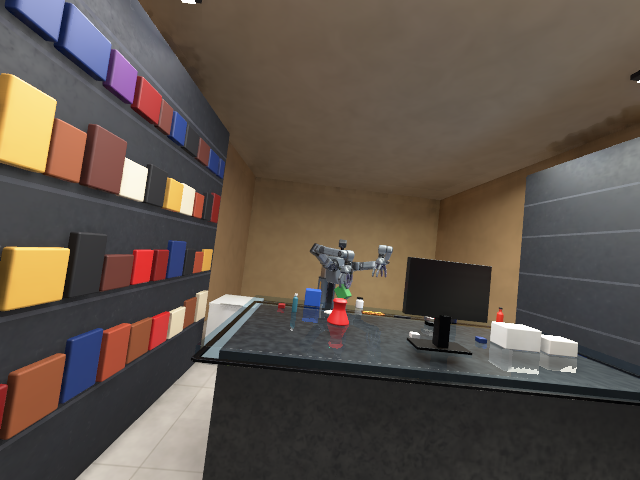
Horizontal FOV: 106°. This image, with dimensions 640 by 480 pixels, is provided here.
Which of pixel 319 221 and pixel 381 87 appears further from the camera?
pixel 319 221

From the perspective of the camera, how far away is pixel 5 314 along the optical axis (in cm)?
87.9

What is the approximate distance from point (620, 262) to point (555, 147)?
1.719 meters

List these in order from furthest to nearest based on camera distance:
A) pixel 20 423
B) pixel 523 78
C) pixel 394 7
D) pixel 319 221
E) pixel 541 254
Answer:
pixel 319 221 > pixel 541 254 > pixel 523 78 > pixel 394 7 > pixel 20 423

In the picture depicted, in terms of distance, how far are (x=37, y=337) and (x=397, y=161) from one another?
4272mm

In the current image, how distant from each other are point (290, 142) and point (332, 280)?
7.654 ft

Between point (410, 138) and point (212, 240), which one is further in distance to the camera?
point (410, 138)

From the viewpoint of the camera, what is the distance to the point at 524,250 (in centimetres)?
300.5

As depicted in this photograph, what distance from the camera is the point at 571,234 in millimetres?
2482

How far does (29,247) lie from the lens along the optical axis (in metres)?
0.914

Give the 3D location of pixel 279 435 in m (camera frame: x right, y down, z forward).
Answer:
(-0.187, 0.902, 1.114)

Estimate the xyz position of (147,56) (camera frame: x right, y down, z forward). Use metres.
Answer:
(-1.005, -1.069, 1.407)

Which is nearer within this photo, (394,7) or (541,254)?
(394,7)

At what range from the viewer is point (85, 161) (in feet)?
3.595

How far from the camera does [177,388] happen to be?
2102 millimetres

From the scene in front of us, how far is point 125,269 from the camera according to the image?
138.3 cm

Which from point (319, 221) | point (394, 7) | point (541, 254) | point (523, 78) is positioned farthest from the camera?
point (319, 221)

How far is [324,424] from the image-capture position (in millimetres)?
1124

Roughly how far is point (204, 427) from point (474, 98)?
3.606 meters

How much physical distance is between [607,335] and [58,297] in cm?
380.3

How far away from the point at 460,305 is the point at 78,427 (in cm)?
209.6

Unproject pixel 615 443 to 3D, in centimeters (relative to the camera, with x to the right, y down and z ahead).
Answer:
(143.8, 99.0, 117.5)

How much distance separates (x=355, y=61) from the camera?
205.9cm
